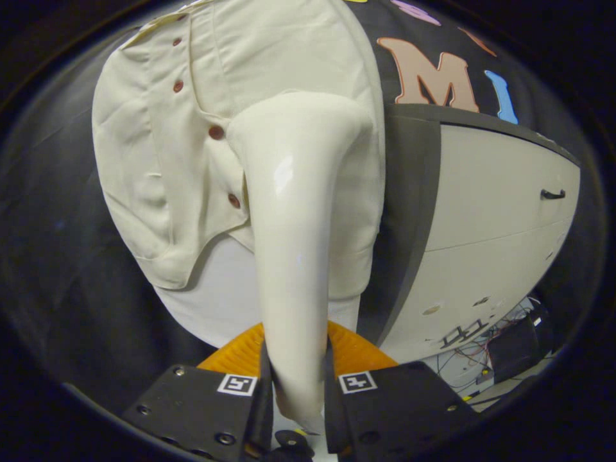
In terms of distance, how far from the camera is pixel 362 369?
7.7 centimetres

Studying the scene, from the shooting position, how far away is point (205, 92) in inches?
5.26

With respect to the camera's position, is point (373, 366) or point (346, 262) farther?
point (346, 262)

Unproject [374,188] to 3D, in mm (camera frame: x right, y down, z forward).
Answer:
(57, -42, 173)

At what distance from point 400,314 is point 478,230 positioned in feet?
0.653

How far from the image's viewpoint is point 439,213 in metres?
0.170

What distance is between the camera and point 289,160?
0.087 m

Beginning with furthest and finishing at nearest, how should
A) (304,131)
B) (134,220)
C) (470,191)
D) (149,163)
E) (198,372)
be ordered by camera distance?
(134,220)
(149,163)
(470,191)
(304,131)
(198,372)

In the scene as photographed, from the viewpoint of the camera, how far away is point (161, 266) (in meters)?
0.242

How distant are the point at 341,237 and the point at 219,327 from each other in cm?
29.1

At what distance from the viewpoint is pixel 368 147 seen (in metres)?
0.152

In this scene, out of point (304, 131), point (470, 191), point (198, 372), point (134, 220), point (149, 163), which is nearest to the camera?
point (198, 372)

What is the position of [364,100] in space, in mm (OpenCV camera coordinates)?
(48, -125, 138)

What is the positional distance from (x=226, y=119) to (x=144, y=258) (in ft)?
0.840

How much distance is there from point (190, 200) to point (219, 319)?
232mm

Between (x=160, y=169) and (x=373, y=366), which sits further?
(x=160, y=169)

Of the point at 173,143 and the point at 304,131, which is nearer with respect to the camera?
the point at 304,131

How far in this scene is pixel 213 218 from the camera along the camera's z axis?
0.202 metres

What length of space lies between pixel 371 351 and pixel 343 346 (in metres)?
0.017

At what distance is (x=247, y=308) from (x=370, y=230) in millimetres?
211

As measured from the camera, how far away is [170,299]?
28.9 centimetres

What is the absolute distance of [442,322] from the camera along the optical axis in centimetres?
35.2

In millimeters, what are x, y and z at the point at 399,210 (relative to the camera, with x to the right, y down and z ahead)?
(93, -24, 199)
